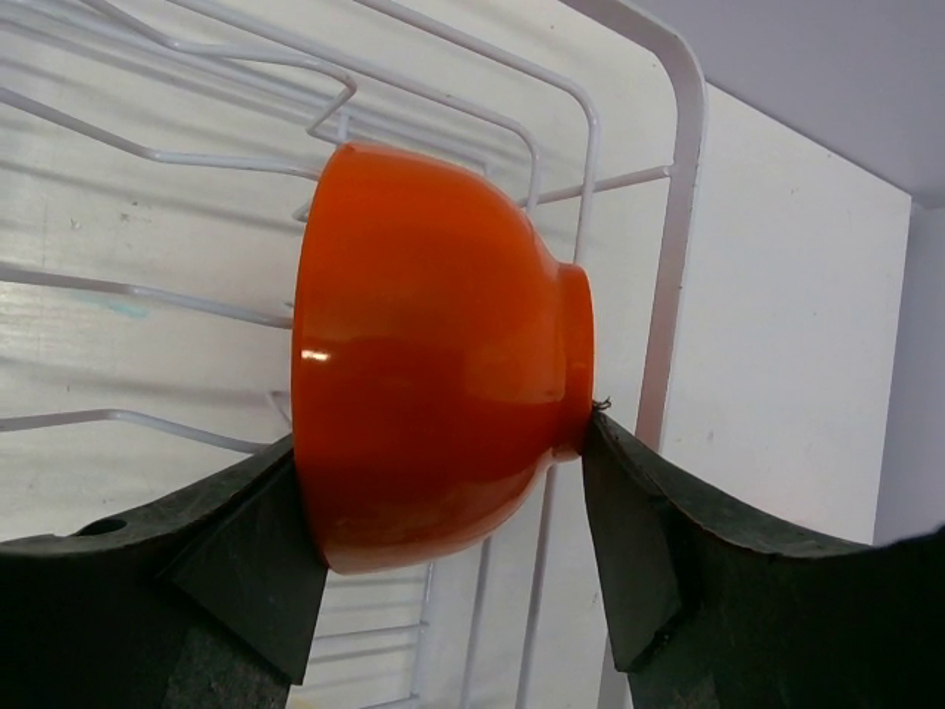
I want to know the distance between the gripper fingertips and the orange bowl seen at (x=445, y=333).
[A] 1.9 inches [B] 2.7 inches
[A] 1.9 inches
